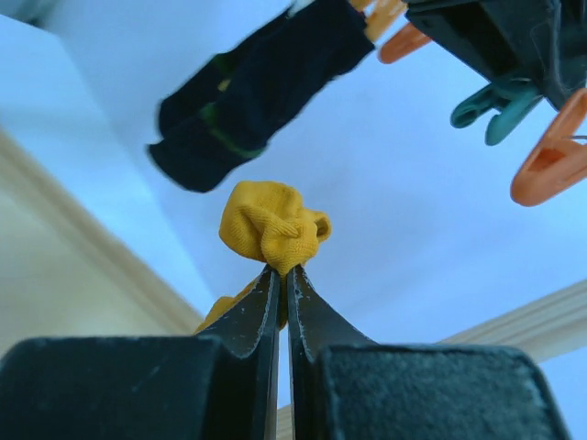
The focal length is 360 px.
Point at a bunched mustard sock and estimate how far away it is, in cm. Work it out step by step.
Location: (271, 223)
Edge pixels: (229, 199), (317, 251)
Size in the image = √((317 − 229)² + (251 − 199)²) = 102 px
Real size ≈ 4.0 cm
Depth = focal length × real size ÷ size in the image = 360 × 4.0 ÷ 102 = 14.1 cm
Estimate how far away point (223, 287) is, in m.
0.608
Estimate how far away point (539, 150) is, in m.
0.150
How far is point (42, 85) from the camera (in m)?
0.551
